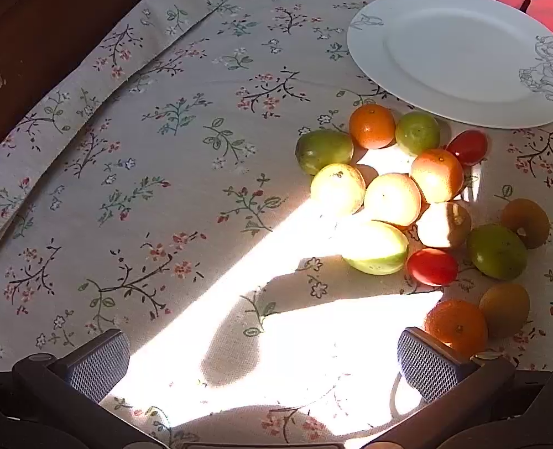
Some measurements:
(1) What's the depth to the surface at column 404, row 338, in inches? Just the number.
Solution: 5.5
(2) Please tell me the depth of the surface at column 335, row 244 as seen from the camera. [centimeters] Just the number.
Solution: 23.2
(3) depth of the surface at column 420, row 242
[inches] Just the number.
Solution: 8.6
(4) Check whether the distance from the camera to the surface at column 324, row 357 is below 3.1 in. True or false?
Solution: False.
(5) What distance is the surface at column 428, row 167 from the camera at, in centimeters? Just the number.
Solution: 22.3
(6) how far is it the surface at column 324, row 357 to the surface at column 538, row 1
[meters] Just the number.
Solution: 0.403
